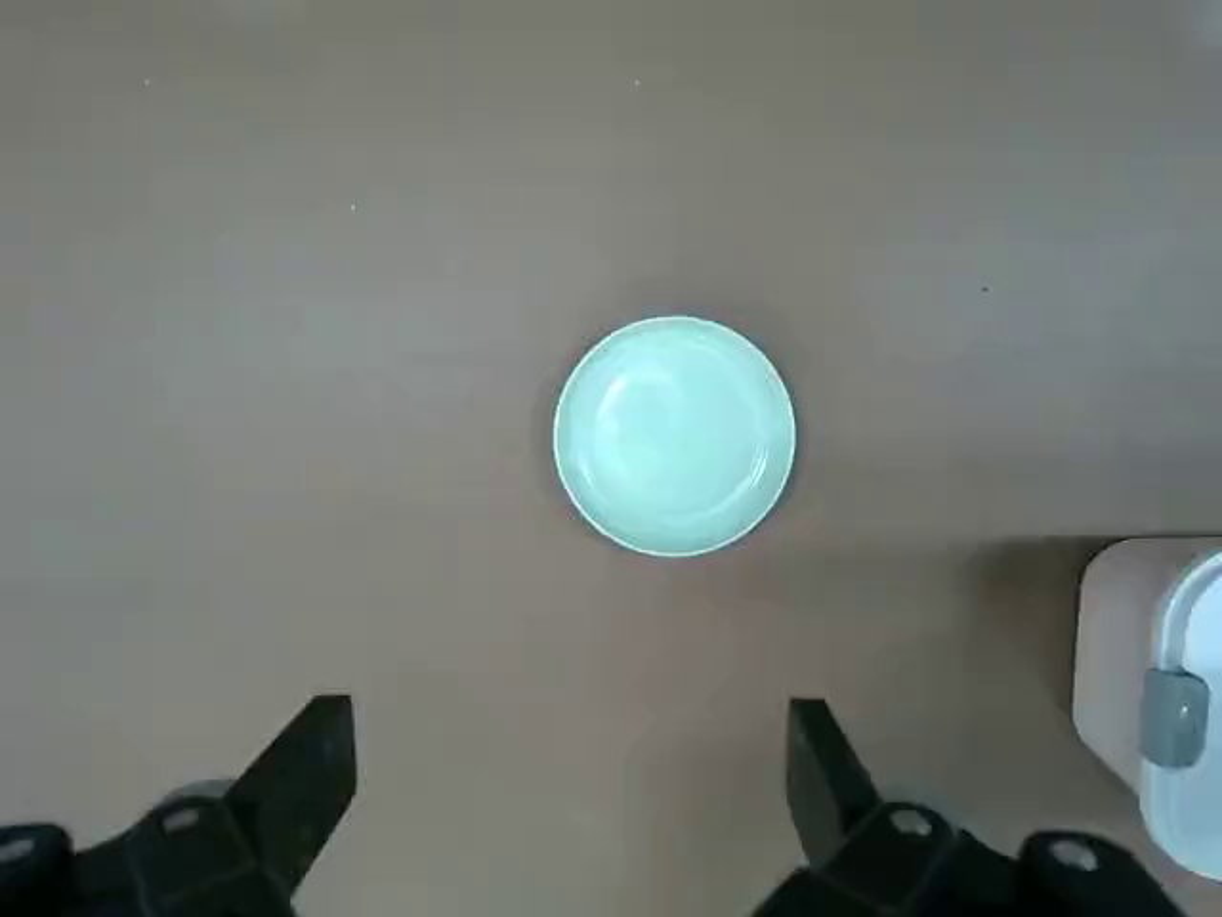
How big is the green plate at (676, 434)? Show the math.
Physical size ≈ 20.1 cm
Opposite edges: (554, 437), (795, 437)
Size in pixels = 795 − 554 = 241 px
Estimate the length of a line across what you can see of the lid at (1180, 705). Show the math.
Physical size ≈ 20.1 cm
Opposite edges: (1180, 577), (1180, 864)
Size in pixels = 864 − 577 = 287 px
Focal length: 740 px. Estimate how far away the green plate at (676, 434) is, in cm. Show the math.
Depth = focal length × physical size ÷ size in pixels = 740 × 20.1 ÷ 241 = 61.7 cm
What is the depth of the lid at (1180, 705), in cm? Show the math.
Depth = focal length × physical size ÷ size in pixels = 740 × 20.1 ÷ 287 = 51.8 cm
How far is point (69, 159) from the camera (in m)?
0.634
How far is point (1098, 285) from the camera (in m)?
0.617
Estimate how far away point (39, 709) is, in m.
0.687
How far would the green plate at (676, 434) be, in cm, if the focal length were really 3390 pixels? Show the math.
Depth = focal length × physical size ÷ size in pixels = 3390 × 20.1 ÷ 241 = 282.7 cm
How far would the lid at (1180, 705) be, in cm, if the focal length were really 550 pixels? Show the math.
Depth = focal length × physical size ÷ size in pixels = 550 × 20.1 ÷ 287 = 38.5 cm
